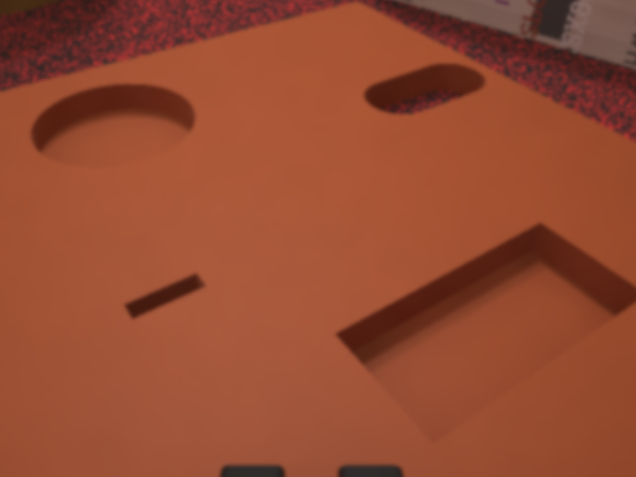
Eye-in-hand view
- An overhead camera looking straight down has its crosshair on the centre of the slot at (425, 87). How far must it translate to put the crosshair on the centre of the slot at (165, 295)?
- ~4.7 inches
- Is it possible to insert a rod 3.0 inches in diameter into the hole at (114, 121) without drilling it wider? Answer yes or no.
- no
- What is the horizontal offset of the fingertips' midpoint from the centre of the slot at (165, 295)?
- ~2.2 inches
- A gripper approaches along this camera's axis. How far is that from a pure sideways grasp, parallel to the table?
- ~42°
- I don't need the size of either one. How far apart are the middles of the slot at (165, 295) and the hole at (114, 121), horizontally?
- ~3.0 inches
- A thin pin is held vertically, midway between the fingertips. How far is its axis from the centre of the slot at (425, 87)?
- ~5.8 inches
